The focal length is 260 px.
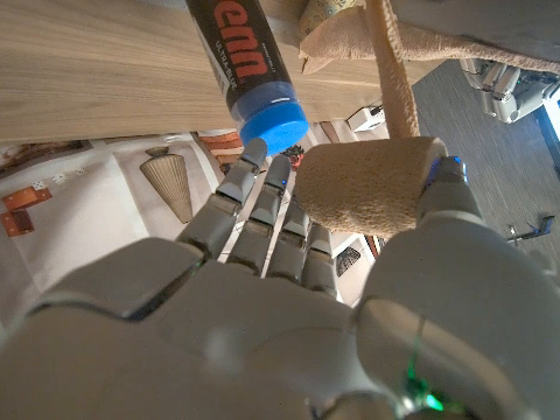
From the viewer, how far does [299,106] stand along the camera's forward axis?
0.761ft

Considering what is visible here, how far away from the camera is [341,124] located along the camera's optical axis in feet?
2.883

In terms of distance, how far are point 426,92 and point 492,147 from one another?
56.3 cm

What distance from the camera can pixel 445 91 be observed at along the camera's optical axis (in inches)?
66.98

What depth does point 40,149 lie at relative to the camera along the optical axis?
1.397 ft

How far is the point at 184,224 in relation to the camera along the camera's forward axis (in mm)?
514

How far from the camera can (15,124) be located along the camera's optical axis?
371 millimetres

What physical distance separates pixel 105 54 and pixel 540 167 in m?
2.058

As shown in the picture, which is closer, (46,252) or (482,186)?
(46,252)

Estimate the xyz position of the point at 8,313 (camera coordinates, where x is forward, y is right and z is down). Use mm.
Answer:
(357, -335, 120)

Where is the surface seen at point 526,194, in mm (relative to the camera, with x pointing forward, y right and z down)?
(1474, 1542, -92)

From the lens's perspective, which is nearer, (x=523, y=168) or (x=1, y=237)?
(x=1, y=237)

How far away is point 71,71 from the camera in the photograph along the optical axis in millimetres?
331

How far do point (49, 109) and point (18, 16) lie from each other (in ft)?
0.435

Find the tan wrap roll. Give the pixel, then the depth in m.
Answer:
(369,186), 0.105 m

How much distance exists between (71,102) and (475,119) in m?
2.029

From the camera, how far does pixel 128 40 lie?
318 mm

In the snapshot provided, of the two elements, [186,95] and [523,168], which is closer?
[186,95]
